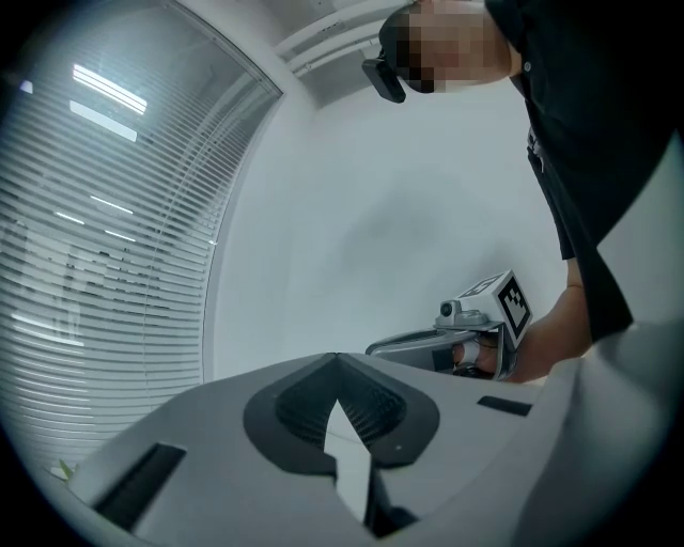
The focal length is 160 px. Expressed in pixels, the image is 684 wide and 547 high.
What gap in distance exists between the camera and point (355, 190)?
1.997 feet

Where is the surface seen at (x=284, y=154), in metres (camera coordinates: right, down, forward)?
(-0.269, -0.575, 0.646)

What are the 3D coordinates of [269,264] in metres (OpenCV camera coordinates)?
(-0.264, -0.035, 0.568)

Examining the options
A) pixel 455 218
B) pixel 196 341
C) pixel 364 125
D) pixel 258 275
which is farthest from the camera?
pixel 364 125

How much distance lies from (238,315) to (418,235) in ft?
2.010

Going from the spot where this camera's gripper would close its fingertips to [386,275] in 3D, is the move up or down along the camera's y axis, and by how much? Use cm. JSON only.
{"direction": "up", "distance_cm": 5.0}

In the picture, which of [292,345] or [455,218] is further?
[292,345]

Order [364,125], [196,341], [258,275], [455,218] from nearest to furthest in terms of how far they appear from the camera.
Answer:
[196,341]
[455,218]
[258,275]
[364,125]

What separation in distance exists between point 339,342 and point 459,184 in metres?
0.670

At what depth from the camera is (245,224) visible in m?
0.485

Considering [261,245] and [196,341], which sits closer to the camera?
[196,341]

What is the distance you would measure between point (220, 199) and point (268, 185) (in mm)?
221

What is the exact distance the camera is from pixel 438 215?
17.64 inches

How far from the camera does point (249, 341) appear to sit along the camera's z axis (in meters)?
0.464

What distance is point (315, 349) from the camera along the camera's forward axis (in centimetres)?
53.8

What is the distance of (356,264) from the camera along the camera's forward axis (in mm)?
540

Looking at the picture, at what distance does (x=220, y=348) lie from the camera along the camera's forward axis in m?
0.377

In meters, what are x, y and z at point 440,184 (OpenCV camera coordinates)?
(0.342, -0.308, 0.459)

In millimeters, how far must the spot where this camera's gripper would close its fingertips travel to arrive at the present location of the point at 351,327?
410

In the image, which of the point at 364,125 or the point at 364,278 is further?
the point at 364,125

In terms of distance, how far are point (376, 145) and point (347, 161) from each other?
0.505ft

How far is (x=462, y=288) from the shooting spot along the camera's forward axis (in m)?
0.383

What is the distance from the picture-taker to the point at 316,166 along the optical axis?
75.5 cm

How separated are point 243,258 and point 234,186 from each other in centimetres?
25.0

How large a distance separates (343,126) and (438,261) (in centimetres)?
94.8

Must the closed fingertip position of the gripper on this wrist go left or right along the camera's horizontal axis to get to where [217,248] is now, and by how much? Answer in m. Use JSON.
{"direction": "left", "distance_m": 0.370}

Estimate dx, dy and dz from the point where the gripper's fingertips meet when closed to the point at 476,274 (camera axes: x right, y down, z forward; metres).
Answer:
(0.367, -0.053, 0.261)
